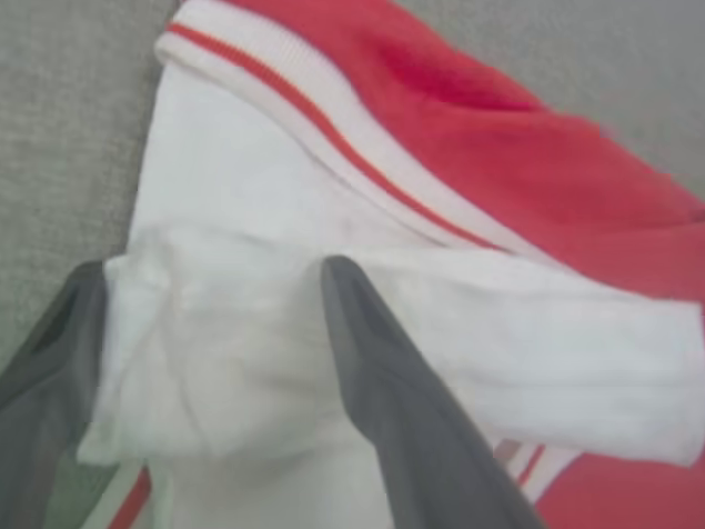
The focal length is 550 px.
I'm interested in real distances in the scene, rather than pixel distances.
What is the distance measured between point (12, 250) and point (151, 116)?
0.043 metres

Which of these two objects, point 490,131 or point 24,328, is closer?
point 24,328

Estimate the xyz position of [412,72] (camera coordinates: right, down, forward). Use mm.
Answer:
(16, -54, 155)

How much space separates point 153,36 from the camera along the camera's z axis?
0.418 ft

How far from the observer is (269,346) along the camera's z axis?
0.360 feet

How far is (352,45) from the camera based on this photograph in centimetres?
14.3

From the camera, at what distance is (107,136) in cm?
11.5

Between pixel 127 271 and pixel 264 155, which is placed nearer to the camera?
pixel 127 271

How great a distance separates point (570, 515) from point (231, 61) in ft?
0.505

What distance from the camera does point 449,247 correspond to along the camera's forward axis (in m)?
0.152

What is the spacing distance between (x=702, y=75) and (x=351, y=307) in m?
0.282

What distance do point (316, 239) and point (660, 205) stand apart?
0.132m

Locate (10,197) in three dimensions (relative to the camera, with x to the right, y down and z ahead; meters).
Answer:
(-0.069, -0.014, 0.100)

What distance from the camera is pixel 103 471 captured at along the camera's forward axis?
10.1cm

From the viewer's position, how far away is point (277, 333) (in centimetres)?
10.9

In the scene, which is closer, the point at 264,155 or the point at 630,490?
the point at 264,155

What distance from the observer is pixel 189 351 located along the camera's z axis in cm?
10.6

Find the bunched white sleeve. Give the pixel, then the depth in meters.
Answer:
(221, 352), 0.109 meters
